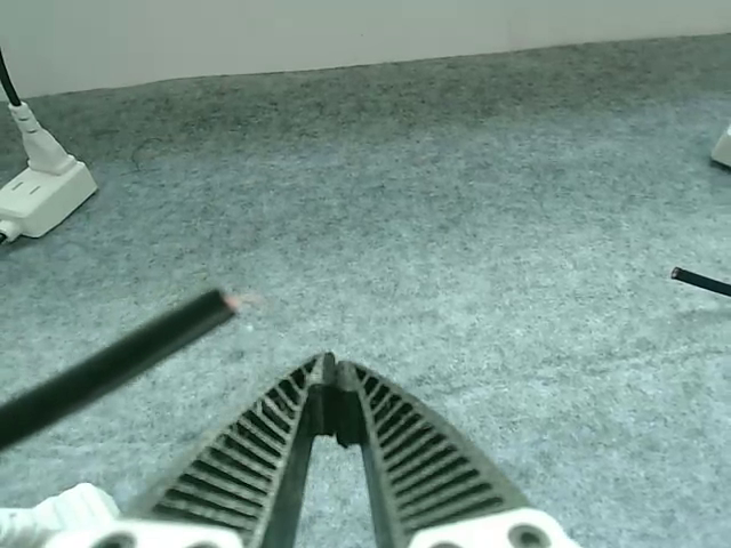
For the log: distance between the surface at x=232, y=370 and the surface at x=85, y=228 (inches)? 5.4 inches
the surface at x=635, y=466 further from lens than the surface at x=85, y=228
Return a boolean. False
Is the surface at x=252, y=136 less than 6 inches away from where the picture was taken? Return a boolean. False
